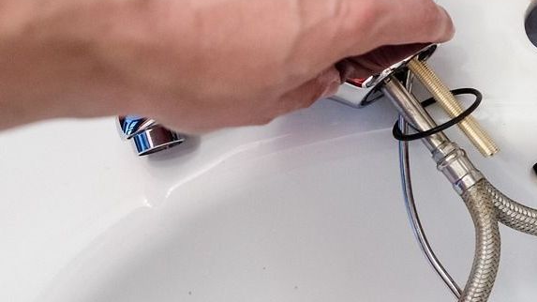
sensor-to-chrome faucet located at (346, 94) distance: 563 mm.
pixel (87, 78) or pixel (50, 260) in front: Pixel (87, 78).
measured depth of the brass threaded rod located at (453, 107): 556 mm.
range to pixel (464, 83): 580 mm.
